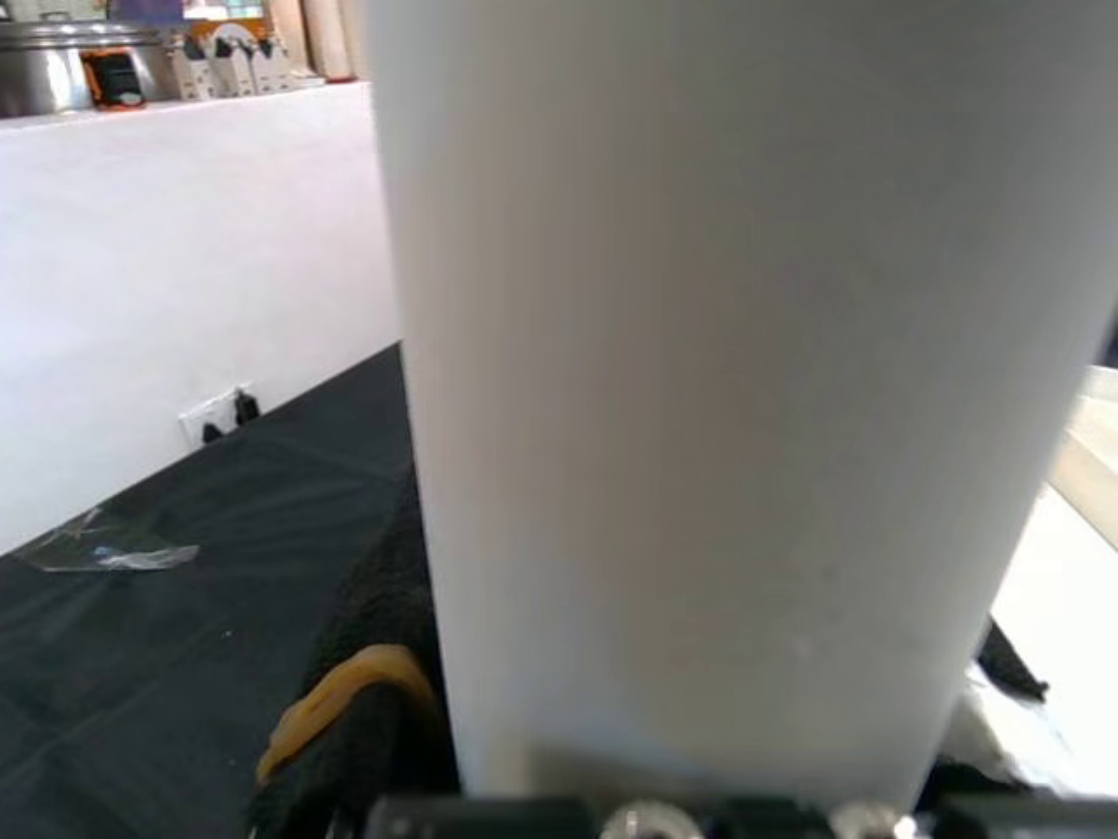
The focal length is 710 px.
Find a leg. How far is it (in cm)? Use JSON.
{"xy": [699, 387], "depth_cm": 4.8}
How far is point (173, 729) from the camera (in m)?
0.30
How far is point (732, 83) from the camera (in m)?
0.04
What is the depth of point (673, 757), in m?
0.07
